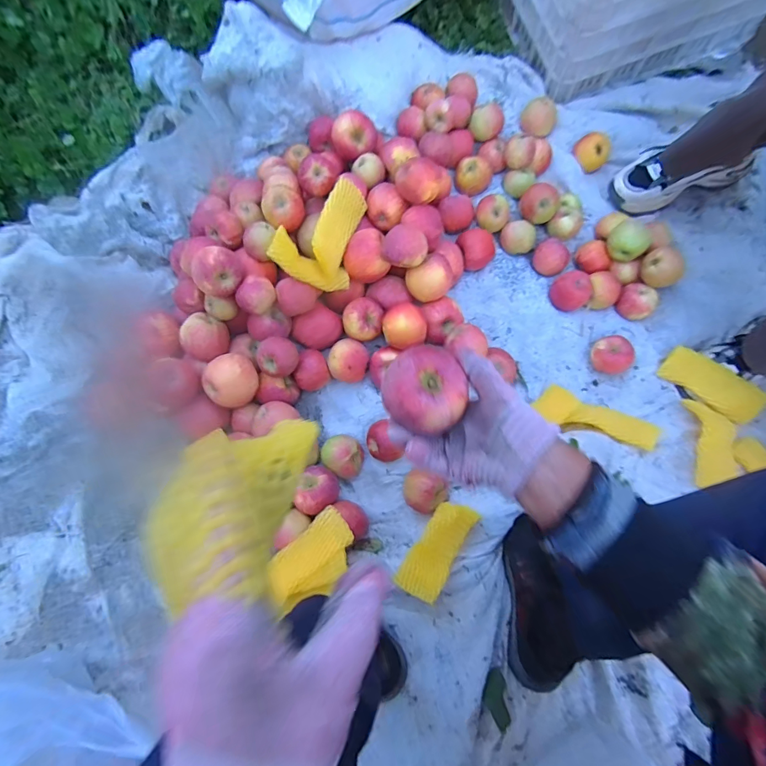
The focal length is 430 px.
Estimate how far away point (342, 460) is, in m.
0.71
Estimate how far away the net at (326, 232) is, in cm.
70.5
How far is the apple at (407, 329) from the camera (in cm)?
71.0
